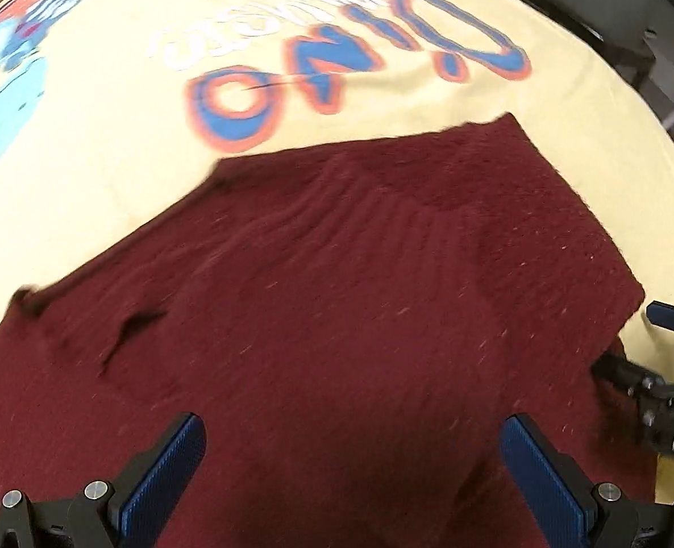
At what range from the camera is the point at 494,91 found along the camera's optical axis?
11.31 inches

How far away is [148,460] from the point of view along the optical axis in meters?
0.076

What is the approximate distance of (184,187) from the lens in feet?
0.770

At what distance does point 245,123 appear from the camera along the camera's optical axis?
0.847 feet

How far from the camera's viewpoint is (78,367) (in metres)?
0.176

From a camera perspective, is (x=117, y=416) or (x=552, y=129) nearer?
(x=117, y=416)

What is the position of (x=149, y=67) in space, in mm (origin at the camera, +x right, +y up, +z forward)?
(-210, 237, 302)

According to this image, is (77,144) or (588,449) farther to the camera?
(77,144)

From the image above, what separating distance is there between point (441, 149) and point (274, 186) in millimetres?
113

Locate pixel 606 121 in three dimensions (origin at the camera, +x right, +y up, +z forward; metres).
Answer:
(0.315, 0.195, 0.298)

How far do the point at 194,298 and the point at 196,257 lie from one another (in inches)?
1.05

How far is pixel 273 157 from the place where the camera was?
0.229 metres

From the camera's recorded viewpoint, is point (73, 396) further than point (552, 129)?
No

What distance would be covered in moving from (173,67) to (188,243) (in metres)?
0.239

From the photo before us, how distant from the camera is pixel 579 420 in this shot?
0.169 metres

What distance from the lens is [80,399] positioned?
0.169 metres

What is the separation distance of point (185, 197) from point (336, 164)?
0.341 ft

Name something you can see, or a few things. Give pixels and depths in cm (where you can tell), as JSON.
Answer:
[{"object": "dark red knit sweater", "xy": [327, 328]}, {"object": "yellow printed cloth", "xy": [122, 117], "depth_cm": 26.9}]
